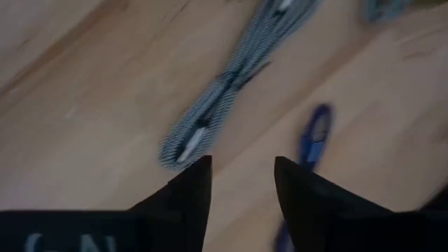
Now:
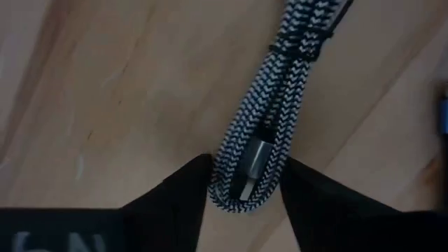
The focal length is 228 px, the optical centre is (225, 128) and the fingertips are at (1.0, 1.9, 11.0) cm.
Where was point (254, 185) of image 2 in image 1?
[189, 152]
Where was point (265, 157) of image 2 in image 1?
[200, 137]
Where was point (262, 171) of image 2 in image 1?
[196, 145]
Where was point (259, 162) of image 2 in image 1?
[196, 139]
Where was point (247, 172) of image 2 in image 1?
[186, 146]
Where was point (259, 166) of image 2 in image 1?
[195, 142]
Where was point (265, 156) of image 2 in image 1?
[200, 136]
